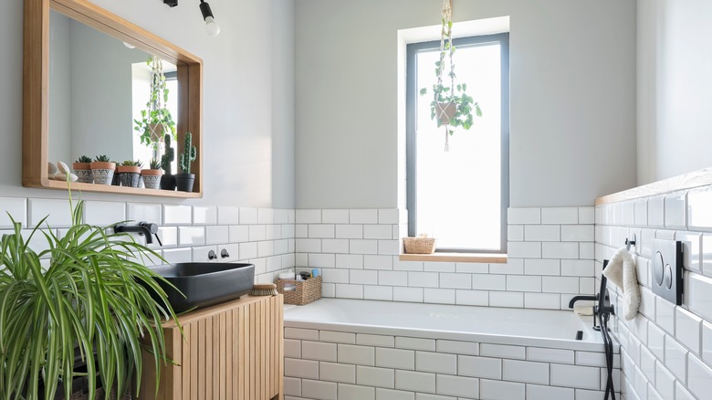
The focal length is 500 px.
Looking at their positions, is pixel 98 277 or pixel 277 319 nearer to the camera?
pixel 98 277

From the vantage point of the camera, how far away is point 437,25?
354cm

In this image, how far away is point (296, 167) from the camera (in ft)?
12.7

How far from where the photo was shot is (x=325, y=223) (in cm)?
376

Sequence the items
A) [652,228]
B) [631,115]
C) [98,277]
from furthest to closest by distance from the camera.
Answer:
[631,115] > [652,228] > [98,277]

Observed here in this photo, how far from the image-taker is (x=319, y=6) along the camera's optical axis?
3832mm

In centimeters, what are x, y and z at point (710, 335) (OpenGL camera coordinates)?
(79, -30, -112)

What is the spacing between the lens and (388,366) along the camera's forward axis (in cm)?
273

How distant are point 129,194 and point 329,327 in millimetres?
1285

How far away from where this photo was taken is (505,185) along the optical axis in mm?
3629

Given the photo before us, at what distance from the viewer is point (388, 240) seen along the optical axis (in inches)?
142

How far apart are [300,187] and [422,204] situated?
0.94 meters

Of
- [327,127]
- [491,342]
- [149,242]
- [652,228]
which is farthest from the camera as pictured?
[327,127]

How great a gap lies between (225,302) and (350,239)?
1.66m

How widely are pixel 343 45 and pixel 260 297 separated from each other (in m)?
2.20

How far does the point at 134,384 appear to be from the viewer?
1670mm

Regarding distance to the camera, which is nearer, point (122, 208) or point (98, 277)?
point (98, 277)

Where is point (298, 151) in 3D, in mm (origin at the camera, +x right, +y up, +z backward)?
(-446, 375, -3855)

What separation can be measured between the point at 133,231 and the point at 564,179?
8.42 feet

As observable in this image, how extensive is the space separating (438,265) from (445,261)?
0.06 metres

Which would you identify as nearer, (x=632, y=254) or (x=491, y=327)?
(x=632, y=254)

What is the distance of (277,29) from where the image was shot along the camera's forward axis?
3609mm

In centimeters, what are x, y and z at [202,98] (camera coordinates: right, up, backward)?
(-82, 54, -266)
